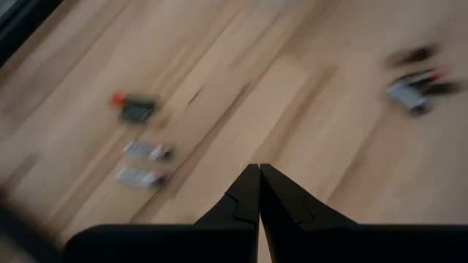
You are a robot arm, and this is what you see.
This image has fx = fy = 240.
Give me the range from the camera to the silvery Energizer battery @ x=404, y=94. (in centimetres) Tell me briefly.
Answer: The depth of the silvery Energizer battery @ x=404, y=94 is 26.5 centimetres.
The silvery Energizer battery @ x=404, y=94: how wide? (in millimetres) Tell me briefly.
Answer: A gripper closing on the silvery Energizer battery @ x=404, y=94 needs an opening of about 23 millimetres.
